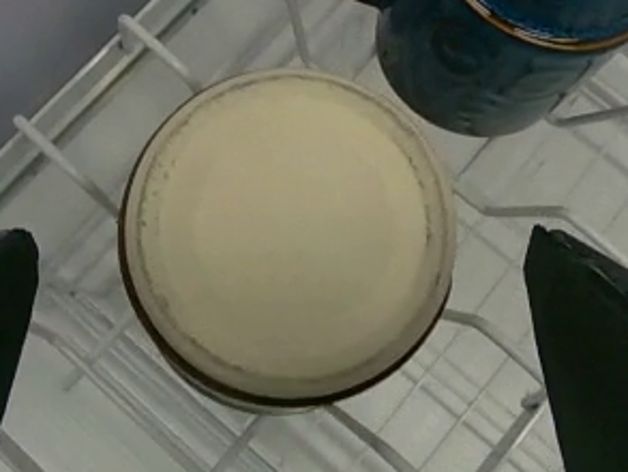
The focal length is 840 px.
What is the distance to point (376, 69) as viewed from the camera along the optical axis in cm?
48.8

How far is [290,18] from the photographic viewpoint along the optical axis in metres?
0.483

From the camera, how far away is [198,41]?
48.5 centimetres

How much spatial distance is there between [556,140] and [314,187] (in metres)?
0.361

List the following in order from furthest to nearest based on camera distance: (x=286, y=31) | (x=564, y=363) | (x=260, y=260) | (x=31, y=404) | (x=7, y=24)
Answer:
(x=286, y=31)
(x=31, y=404)
(x=7, y=24)
(x=260, y=260)
(x=564, y=363)

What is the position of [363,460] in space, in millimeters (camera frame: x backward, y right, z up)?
(-461, 26, -118)

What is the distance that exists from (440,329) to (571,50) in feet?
0.965

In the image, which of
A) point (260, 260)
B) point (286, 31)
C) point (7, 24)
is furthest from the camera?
point (286, 31)

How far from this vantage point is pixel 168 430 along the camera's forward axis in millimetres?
455

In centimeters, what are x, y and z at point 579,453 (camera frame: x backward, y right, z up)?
(-11.7, 3.6, -2.9)

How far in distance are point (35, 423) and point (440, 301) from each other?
347mm

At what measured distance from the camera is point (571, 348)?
0.116 meters

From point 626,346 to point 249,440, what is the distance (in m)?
0.381

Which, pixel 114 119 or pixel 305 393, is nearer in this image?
pixel 305 393

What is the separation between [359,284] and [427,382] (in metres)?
0.320

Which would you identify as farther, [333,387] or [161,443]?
[161,443]

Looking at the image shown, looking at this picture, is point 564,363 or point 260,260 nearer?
point 564,363

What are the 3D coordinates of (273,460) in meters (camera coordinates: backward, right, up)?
(-0.458, -0.021, -0.117)

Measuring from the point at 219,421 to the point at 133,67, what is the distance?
0.671 ft

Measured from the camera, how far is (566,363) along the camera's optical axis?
11.8 cm

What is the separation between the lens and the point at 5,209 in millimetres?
467

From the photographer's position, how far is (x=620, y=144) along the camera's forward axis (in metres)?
0.491

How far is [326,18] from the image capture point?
490mm
